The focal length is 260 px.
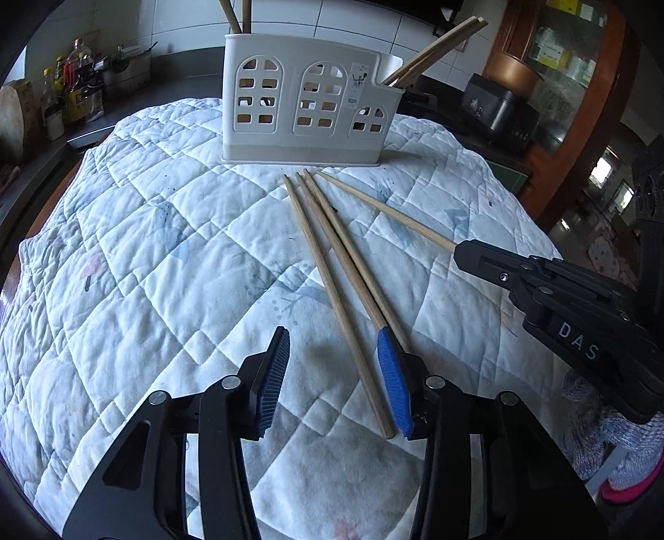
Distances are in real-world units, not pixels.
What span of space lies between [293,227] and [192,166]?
0.148 meters

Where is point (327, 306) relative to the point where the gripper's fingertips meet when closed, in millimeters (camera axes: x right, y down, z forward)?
(-5, -11, 29)

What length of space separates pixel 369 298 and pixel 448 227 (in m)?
0.146

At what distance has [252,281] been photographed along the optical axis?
0.161 m

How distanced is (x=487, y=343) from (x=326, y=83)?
0.876 feet

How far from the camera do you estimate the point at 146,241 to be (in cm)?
16.1

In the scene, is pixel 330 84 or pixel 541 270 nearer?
pixel 541 270

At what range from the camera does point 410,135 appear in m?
0.415

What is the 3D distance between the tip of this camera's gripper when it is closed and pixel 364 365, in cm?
2.6

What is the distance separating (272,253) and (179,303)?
7.4 cm

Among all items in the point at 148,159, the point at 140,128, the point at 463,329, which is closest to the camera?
the point at 463,329

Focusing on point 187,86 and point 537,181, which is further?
point 537,181

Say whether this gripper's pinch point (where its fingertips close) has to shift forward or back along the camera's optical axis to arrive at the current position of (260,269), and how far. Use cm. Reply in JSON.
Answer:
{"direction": "forward", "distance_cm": 3.8}

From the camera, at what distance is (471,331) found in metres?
0.172

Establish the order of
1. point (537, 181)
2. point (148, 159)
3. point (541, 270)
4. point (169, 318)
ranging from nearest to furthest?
1. point (541, 270)
2. point (169, 318)
3. point (148, 159)
4. point (537, 181)

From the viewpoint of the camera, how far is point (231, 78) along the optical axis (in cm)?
17.3

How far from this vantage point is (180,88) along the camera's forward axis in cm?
53.4

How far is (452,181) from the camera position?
330 mm

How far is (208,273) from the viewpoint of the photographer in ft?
0.515

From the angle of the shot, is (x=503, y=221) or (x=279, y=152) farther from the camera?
(x=503, y=221)

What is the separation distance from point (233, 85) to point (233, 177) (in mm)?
93

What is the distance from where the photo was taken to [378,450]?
0.361 feet

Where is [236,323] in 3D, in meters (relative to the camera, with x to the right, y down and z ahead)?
(-0.058, 0.032, 0.141)

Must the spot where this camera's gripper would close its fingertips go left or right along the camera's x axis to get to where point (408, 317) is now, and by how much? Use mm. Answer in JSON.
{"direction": "right", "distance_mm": 50}

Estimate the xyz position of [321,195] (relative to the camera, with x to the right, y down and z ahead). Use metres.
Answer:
(-0.012, -0.067, 0.229)

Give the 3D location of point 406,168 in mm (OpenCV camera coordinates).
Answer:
(96, -134, 316)

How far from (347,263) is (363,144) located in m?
0.167
